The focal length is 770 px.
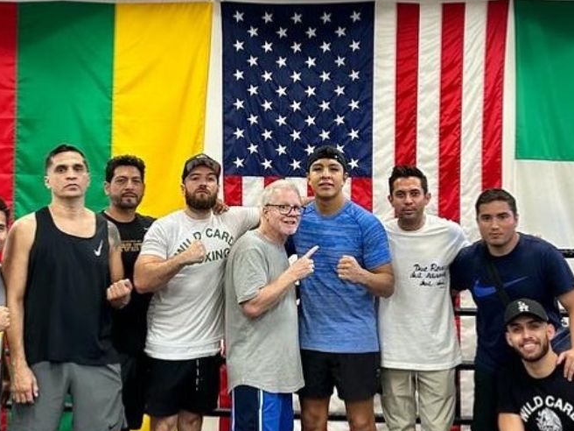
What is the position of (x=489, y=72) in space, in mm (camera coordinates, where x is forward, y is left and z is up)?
(4478, -1188, 839)

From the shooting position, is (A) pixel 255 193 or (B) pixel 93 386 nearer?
(B) pixel 93 386

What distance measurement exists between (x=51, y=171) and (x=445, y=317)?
1698 mm

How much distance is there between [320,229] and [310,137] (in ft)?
4.90

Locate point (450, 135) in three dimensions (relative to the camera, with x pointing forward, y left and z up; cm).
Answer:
(448, -96, 47)

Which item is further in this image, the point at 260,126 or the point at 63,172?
the point at 260,126

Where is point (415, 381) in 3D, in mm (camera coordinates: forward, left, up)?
(3287, -550, -711)

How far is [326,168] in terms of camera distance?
10.1ft

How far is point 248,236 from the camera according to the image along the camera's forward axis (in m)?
2.99

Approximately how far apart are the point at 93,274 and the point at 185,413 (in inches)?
27.3

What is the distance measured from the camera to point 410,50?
178 inches

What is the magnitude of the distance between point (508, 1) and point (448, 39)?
0.42 metres

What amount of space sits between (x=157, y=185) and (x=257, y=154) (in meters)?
0.61

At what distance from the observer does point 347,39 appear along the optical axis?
4.52m

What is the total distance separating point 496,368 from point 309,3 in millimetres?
2519

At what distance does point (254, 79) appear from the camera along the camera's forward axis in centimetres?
452

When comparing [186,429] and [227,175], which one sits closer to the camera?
[186,429]

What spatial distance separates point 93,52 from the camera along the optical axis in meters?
4.56

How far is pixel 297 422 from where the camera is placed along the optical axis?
14.1 feet

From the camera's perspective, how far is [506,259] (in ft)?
9.90

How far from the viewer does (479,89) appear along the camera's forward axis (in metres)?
4.48
